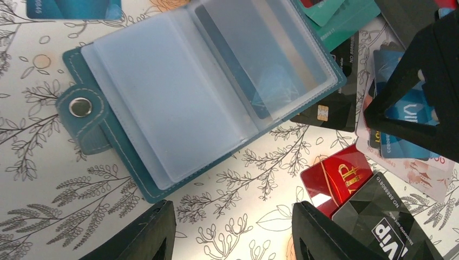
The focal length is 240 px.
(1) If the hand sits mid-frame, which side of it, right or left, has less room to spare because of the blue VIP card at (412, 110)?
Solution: right
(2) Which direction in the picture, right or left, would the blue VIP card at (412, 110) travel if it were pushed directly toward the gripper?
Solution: left
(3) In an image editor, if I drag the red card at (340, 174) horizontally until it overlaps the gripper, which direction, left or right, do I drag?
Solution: left
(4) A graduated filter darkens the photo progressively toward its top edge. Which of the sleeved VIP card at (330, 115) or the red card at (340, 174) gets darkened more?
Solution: the sleeved VIP card
